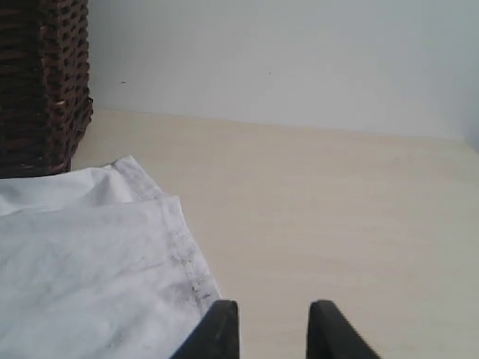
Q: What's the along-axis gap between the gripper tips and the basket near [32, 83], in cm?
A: 32.6
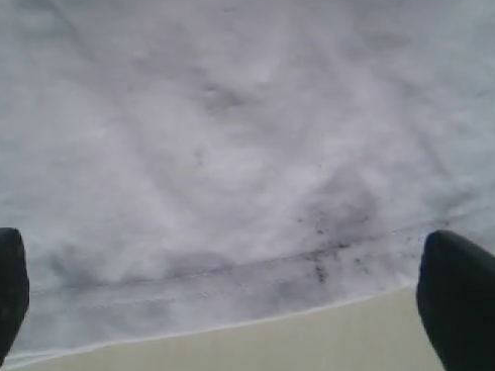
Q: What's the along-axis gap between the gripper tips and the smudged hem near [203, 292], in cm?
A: 5.7
